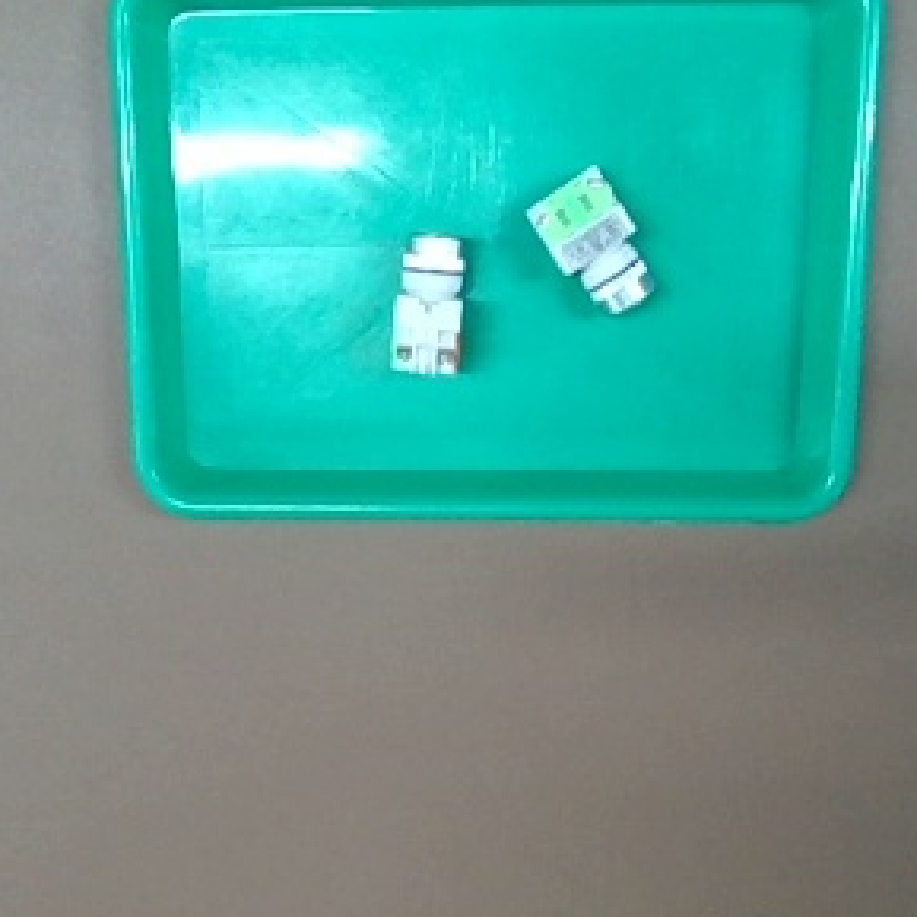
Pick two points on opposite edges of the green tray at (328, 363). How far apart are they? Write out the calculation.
True size ≈ 33.8 cm
Edge pixels: (122, 233), (870, 233)
Size in pixels = 870 - 122 = 748 px
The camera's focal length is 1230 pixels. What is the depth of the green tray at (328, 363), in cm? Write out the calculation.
Distance from the camera = focal length × true size / size in pixels = 1230 × 33.8 / 748 = 55.6 cm
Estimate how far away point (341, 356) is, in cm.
59.4
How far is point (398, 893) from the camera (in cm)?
65.9
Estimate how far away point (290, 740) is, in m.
0.641
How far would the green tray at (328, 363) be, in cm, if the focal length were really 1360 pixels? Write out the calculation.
Distance from the camera = focal length × true size / size in pixels = 1360 × 33.8 / 748 = 61.5 cm
